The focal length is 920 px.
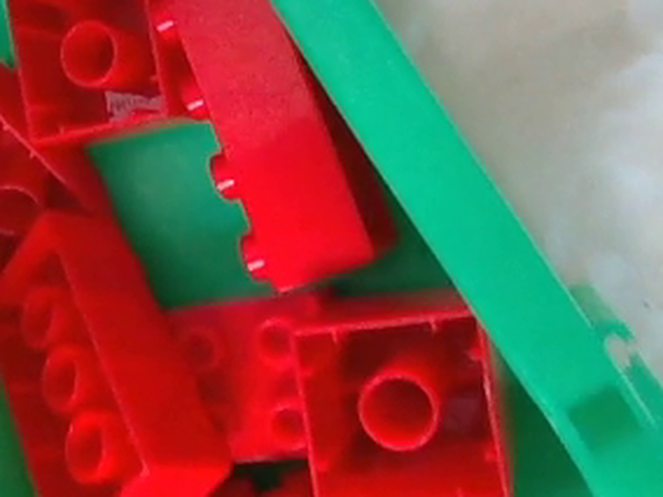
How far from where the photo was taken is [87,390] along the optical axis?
16.9 centimetres

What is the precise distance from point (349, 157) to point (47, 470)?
8.3 centimetres

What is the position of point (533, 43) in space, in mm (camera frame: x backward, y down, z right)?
(-186, -40, 38)

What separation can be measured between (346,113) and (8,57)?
0.102 meters

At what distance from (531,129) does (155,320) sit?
8.3 centimetres

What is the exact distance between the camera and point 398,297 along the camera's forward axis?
0.161 meters

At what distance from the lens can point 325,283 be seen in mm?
184

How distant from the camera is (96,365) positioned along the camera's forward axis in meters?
0.171

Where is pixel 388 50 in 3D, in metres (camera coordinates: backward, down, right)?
(-0.114, -0.024, 0.007)

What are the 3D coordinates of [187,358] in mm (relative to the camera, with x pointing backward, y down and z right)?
(-178, 22, -28)

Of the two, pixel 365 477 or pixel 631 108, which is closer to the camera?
pixel 365 477

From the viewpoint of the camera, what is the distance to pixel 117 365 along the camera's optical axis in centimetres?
16.5

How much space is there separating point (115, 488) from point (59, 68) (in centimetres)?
8.3

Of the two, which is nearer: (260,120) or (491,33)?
(260,120)

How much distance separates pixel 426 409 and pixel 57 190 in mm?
90

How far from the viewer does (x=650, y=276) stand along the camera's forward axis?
0.185 m

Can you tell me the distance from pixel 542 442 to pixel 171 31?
106mm

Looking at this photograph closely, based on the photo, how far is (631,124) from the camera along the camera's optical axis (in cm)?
18.3

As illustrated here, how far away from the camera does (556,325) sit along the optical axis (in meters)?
0.112

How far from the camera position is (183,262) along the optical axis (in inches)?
7.84
